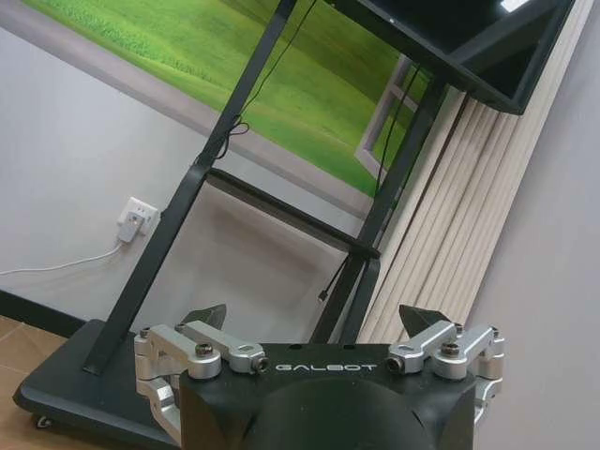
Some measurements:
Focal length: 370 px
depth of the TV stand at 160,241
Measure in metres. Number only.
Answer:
0.814
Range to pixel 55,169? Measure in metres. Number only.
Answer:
0.986
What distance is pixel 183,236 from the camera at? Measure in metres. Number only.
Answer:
1.085
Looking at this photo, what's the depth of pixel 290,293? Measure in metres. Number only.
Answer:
1.182
